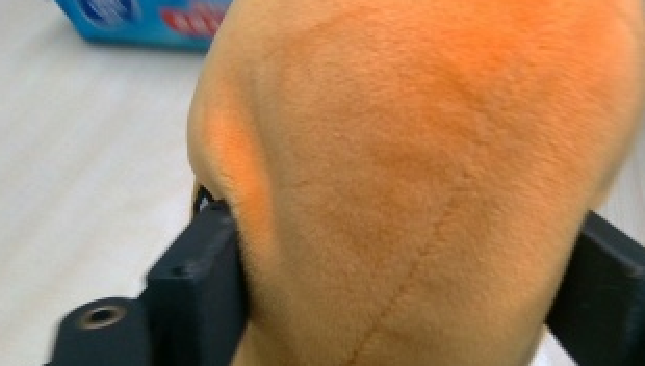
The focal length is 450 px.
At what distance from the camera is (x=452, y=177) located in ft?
0.215

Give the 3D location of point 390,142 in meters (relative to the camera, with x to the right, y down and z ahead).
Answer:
(0.010, -0.006, 0.068)

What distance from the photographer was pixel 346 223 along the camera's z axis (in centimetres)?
7.1

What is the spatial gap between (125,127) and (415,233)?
20.5 centimetres

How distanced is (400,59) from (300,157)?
22mm

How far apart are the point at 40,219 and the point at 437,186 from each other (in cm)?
19.2

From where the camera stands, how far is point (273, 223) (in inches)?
3.16

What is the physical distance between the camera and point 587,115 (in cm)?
6.4

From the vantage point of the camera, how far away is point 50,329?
0.167 meters

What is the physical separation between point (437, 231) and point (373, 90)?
0.077 feet

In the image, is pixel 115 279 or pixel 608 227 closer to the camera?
pixel 608 227

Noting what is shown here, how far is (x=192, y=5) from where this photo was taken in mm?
245

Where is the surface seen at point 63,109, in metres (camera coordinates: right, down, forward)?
(-0.135, -0.039, 0.246)

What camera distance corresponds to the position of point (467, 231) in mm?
66

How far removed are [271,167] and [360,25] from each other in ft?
0.091

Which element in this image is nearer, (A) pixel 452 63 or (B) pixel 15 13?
(A) pixel 452 63

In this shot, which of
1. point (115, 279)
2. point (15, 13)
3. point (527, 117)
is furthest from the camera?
point (15, 13)

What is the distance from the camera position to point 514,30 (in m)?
0.065

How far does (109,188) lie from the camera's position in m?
0.210

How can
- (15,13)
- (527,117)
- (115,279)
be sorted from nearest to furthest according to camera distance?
1. (527,117)
2. (115,279)
3. (15,13)

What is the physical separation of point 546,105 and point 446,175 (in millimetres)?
18

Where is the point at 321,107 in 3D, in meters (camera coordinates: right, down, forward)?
(0.000, -0.012, 0.072)

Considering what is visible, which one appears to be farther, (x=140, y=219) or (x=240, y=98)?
(x=140, y=219)
